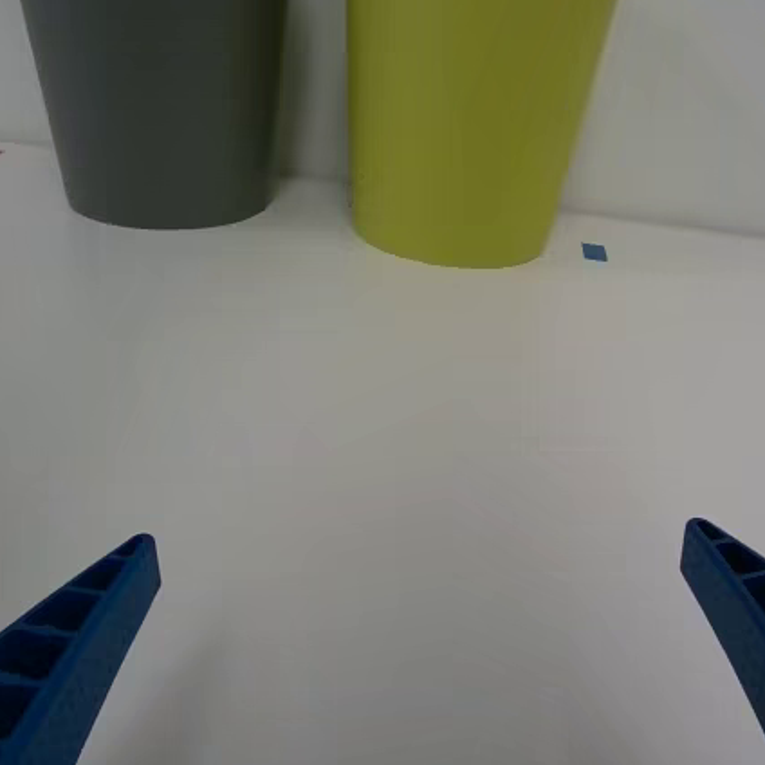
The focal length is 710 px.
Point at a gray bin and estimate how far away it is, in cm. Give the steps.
Position in the image: (157, 35)
Opposite edges: (29, 33), (281, 58)
Span in pixels = sqrt((281 - 29)^2 + (58 - 33)^2) = 253 px
True span: about 16.7 cm
Distance from the camera = focal length * true span / span in pixels = 710 * 16.7 / 253 = 46.9 cm
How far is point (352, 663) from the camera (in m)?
0.21
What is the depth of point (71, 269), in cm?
44.3
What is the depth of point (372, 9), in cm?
45.0
